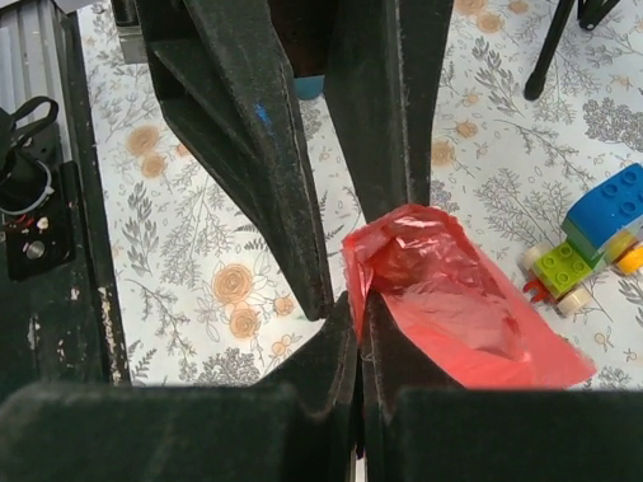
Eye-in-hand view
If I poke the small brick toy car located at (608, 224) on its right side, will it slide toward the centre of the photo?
yes
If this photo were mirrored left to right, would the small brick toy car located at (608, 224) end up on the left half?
yes
